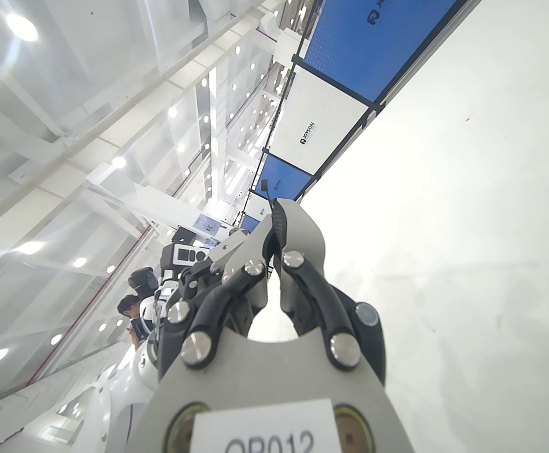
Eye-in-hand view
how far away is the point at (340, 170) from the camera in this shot approximately 0.474 m
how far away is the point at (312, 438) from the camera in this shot approximately 0.043 m
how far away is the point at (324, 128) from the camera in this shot approximately 2.531 m
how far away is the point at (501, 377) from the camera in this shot approximately 0.091 m
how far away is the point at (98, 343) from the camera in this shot approximately 4.922 m
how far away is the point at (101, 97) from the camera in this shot approximately 3.488 m
